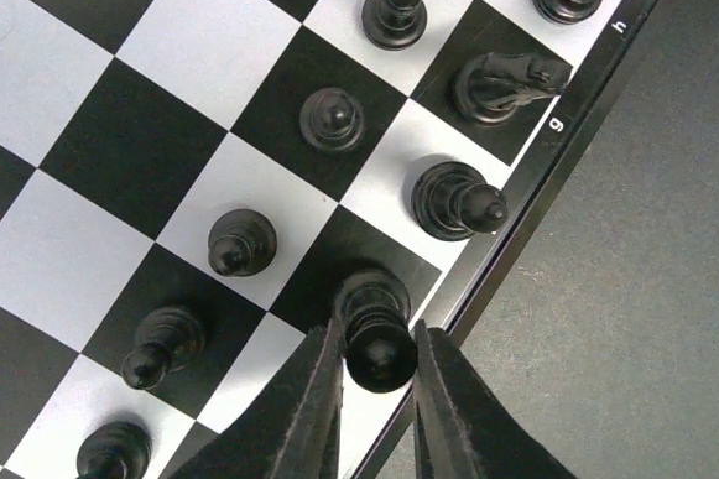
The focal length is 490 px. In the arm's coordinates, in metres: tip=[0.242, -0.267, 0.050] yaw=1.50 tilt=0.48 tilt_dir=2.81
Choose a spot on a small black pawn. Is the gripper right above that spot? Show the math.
Small black pawn: pixel (241, 240)
Where the gripper would land: (380, 353)
Offset right in the image ≈ -0.027 m
Offset up in the image ≈ 0.022 m
Image right, in the arm's axes = (cos(yaw), sin(yaw)) = (cos(1.50), sin(1.50)) = (0.071, 0.997)
Image up, in the arm's axes = (-sin(yaw), cos(yaw)) = (-0.997, 0.071)
Move = offset right * image right + offset up * image up = -0.027 * (0.071, 0.997) + 0.022 * (-0.997, 0.071) = (-0.024, -0.025) m
Goal = tip + move = (0.242, -0.267) + (-0.024, -0.025) = (0.218, -0.292) m
Distance to move = sqrt((-0.024)^2 + (-0.025)^2) = 0.035 m
Lined up (within 0.02 m)? 0.035 >= 0.02, so no
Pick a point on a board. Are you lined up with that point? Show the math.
Board: pixel (165, 24)
Where the gripper would land: (380, 353)
Offset right in the image ≈ -0.048 m
Offset up in the image ≈ 0.072 m
Image right, in the arm's axes = (cos(yaw), sin(yaw)) = (cos(1.50), sin(1.50)) = (0.071, 0.997)
Image up, in the arm's axes = (-sin(yaw), cos(yaw)) = (-0.997, 0.071)
Move = offset right * image right + offset up * image up = -0.048 * (0.071, 0.997) + 0.072 * (-0.997, 0.071) = (-0.075, -0.043) m
Goal = tip + move = (0.242, -0.267) + (-0.075, -0.043) = (0.167, -0.310) m
Distance to move = sqrt((-0.075)^2 + (-0.043)^2) = 0.086 m
Lined up (within 0.02 m)? 0.086 >= 0.02, so no
